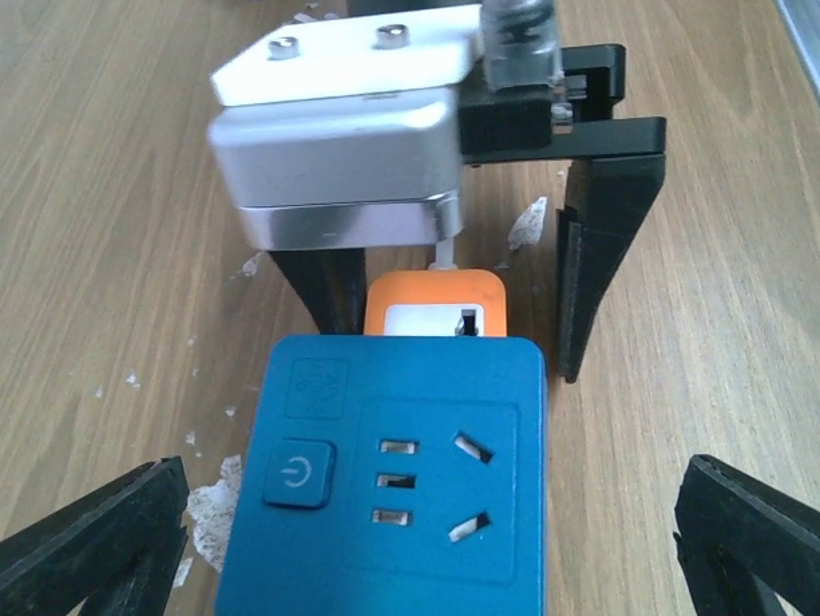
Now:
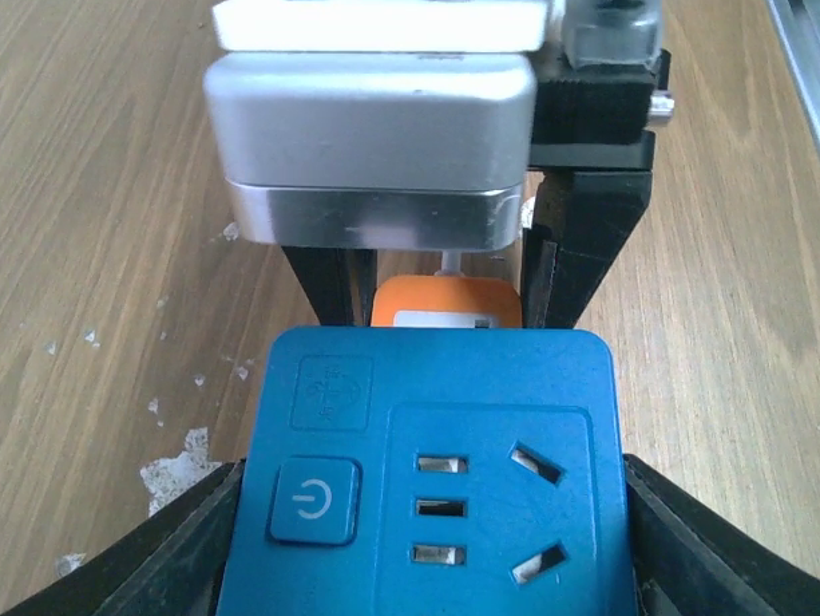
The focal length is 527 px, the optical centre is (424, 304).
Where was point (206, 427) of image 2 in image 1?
[239, 455]
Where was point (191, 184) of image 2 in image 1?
[211, 226]
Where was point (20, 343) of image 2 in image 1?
[71, 390]
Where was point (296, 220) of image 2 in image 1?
moved
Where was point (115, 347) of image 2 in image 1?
[153, 386]
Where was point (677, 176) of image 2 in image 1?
[679, 165]
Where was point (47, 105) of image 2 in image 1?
[79, 167]
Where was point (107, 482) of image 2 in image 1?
hidden
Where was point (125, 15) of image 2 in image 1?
[141, 74]
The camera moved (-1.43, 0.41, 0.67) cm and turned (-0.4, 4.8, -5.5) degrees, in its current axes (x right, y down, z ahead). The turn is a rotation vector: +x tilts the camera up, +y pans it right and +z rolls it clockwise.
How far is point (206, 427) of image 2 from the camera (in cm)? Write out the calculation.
Match in image 1: (239, 455)
Lens distortion: small
Without the rotation = (239, 455) rotated by (0.4, -4.8, 5.5) degrees = (174, 435)
Shift in x = 174 - 206 = -32 px
Pixels from centre = 174 - 424 = -250 px
Depth = (focal length * move right - pixels from centre * move ahead) / shift = (527 * (-1.43) - (-250) * 0.67) / (-32) = (-753.61 - (-167.5)) / (-32) = -586.11 / (-32) = 18.3 cm
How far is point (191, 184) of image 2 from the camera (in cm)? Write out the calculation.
Match in image 1: (211, 226)
Lens distortion: small
Without the rotation = (211, 226) rotated by (0.4, -4.8, 5.5) degrees = (167, 196)
Shift in x = 167 - 191 = -24 px
Pixels from centre = 167 - 424 = -257 px
Depth = (focal length * move right - pixels from centre * move ahead) / shift = (527 * (-1.43) - (-257) * 0.67) / (-24) = (-753.61 - (-172.19)) / (-24) = -581.42 / (-24) = 24.2 cm
